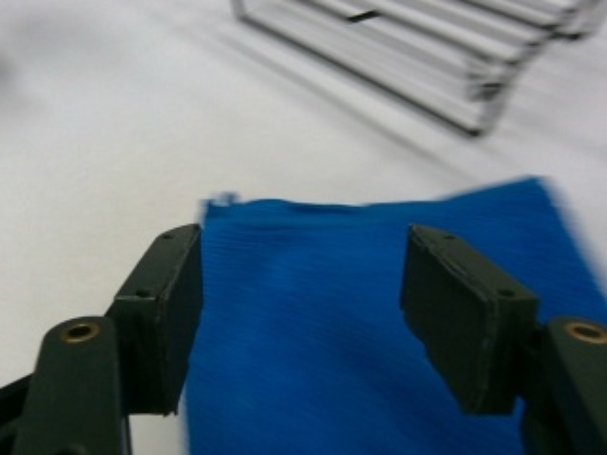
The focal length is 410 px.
I'm trying to figure out if the blue cloth at column 321, row 323 or the spot at column 361, row 120 is closer to the camera. Which? The blue cloth at column 321, row 323 is closer.
Depth-wise, the spot at column 251, row 395 or the spot at column 471, row 150: which comes first? The spot at column 251, row 395, it seems.
How far back from the lens is the spot at column 63, row 380? In centimetres, please. Estimated at 5.3 cm.
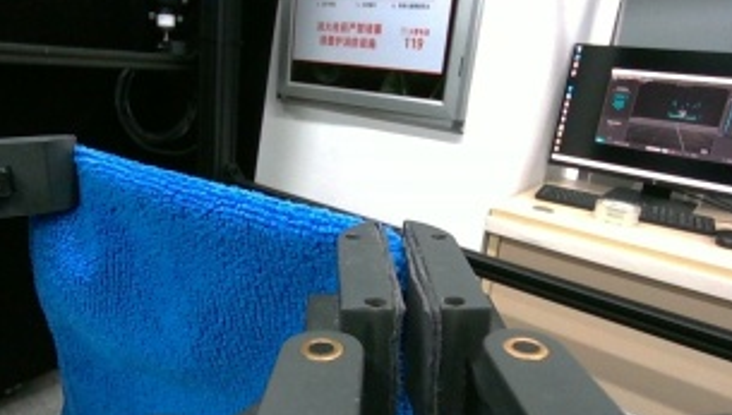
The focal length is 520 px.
I'm trying to figure out if the spot at column 253, row 341 or the wall poster at column 373, row 8 is closer to the camera. Which? The spot at column 253, row 341 is closer.
Depth-wise, the spot at column 550, row 80 or the spot at column 608, row 365: which comes first? The spot at column 608, row 365, it seems.
How far back from the lens is the spot at column 716, row 382? In centimetres, please. Estimated at 115.0 cm.
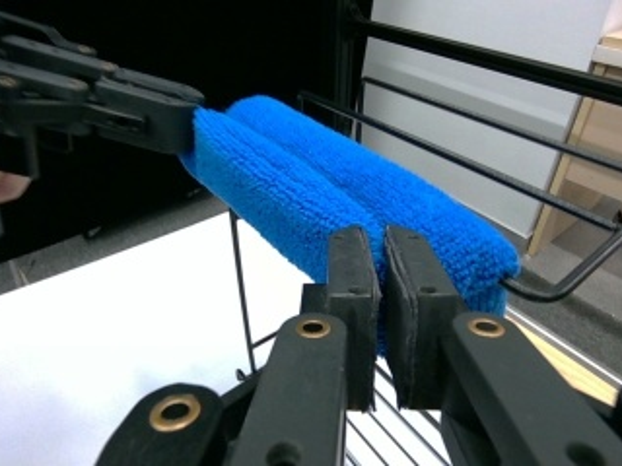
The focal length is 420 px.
I'm trying to figure out if the spot at column 177, row 113 or the spot at column 10, row 222 is closer to the camera. Which? The spot at column 177, row 113 is closer.
Depth-wise, the spot at column 43, row 204 or the spot at column 331, row 218: which comes first? The spot at column 331, row 218, it seems.
How far back from the lens is the spot at column 201, row 199? In centimetres, please. Estimated at 181.2 cm.
